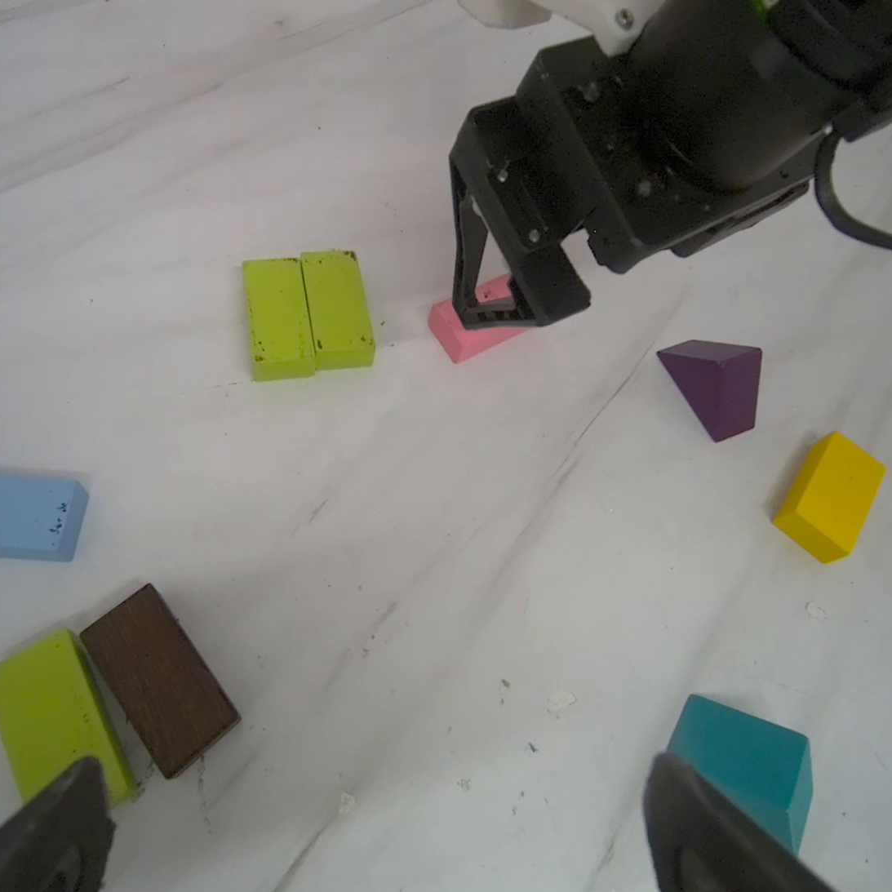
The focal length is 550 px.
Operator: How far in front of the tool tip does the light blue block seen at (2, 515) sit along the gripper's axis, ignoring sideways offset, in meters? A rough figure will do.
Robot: 0.13 m
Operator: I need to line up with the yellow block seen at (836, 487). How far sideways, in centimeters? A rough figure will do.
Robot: right by 23 cm
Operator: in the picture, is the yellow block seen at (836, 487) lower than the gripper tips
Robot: no
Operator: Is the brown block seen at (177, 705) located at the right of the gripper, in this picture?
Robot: no
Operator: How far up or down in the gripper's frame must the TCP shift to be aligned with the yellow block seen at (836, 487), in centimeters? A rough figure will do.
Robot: down by 4 cm
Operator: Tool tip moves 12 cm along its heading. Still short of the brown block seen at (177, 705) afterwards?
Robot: no
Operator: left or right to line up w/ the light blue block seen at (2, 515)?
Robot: left
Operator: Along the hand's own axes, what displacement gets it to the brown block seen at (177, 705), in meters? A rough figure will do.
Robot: left by 0.07 m / down by 0.07 m / forward by 0.08 m
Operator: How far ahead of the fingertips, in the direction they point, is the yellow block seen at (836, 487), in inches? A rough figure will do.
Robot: 7 in
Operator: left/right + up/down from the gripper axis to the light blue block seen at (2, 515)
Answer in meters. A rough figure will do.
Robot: left by 0.15 m / down by 0.02 m
